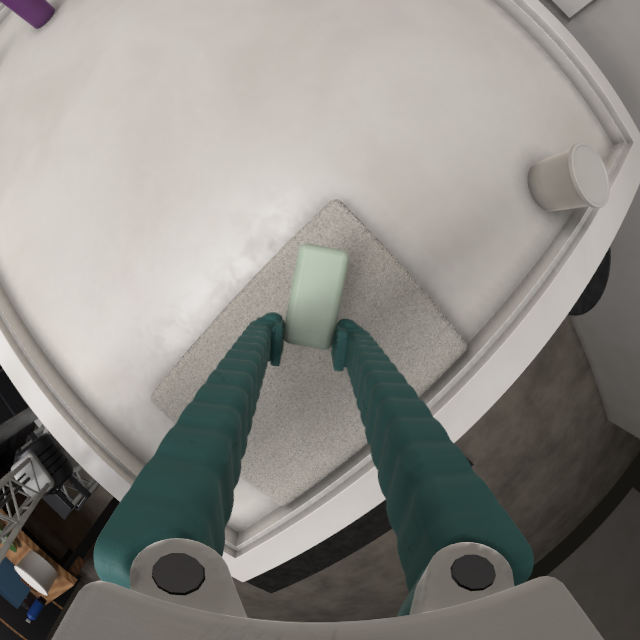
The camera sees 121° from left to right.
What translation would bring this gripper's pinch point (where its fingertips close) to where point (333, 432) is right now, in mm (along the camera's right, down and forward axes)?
(32, 149, 133)

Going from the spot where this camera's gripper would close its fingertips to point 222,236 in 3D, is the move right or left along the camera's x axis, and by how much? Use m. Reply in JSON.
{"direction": "left", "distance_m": 0.126}

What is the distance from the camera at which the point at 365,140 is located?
385mm

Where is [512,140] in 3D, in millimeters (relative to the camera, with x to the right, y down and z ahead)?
(335, -312, 388)

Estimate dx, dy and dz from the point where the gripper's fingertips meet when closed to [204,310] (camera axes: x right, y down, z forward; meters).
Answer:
(-0.156, -0.034, 0.116)

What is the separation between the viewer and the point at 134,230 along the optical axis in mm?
391

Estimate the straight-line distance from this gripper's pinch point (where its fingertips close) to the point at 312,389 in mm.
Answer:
143

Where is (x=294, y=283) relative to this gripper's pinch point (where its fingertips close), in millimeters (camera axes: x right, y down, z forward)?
(-12, -55, -18)

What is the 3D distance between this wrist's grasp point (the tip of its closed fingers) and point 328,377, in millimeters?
134

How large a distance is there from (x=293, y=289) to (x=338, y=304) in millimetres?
45

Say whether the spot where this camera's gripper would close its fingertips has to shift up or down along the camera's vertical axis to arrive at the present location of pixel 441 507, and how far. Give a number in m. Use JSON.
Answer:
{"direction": "down", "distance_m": 0.027}

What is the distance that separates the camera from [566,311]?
382mm

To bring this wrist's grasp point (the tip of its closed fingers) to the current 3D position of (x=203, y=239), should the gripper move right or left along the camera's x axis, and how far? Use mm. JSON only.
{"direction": "left", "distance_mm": 154}

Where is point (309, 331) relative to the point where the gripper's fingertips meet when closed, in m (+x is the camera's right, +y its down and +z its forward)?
(0.002, -0.010, -0.013)

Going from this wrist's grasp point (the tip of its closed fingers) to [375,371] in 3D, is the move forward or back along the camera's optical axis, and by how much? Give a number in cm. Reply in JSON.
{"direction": "back", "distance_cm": 13.1}

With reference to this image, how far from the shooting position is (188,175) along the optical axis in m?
0.382

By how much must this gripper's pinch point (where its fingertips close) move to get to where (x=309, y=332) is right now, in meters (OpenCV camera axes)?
(0.002, -0.009, -0.013)

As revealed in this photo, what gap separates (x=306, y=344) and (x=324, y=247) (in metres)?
0.094

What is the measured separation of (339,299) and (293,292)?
0.044 m

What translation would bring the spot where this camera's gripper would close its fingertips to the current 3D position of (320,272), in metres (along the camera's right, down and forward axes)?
(0.012, -0.065, -0.021)
